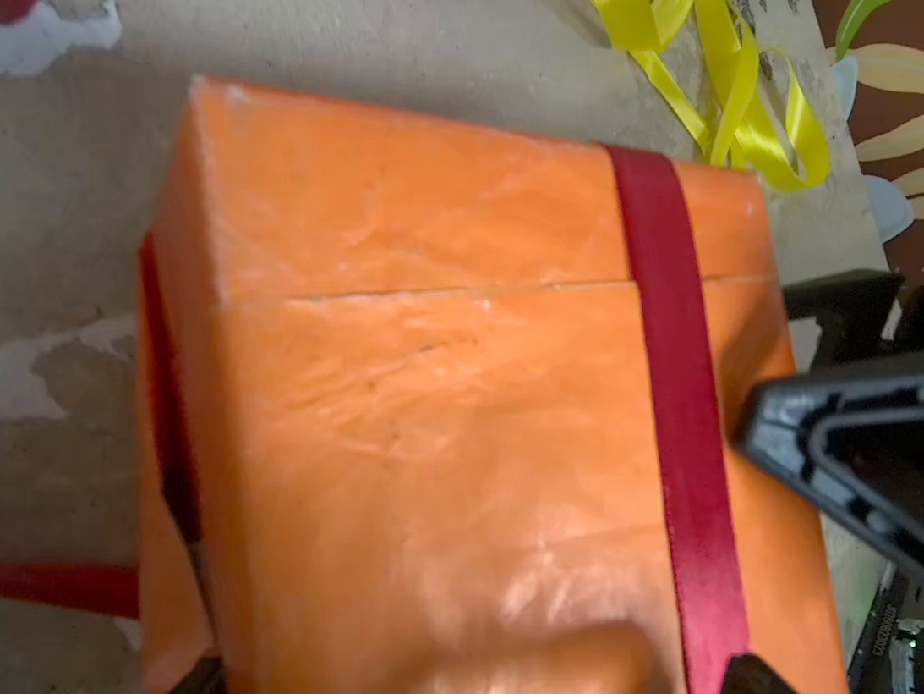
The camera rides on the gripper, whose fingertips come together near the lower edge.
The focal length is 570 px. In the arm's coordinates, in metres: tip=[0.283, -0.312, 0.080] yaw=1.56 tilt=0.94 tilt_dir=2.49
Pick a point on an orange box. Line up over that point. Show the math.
Orange box: pixel (396, 350)
Where the gripper would land: (491, 691)
Gap right in the picture ~ -0.025 m
Gap up in the picture ~ 0.049 m
Picture right, in the arm's axes = (cos(yaw), sin(yaw)) = (cos(1.56), sin(1.56)) = (0.011, 1.000)
Picture up, in the arm's axes = (-sin(yaw), cos(yaw)) = (-1.000, 0.011)
Move = gap right * picture right + gap up * picture up = -0.025 * (0.011, 1.000) + 0.049 * (-1.000, 0.011) = (-0.049, -0.024) m
Goal = tip + move = (0.283, -0.312) + (-0.049, -0.024) = (0.234, -0.336) m
Distance to move = sqrt((-0.049)**2 + (-0.024)**2) = 0.055 m
Already lined up (within 0.02 m)? 0.055 >= 0.02, so no
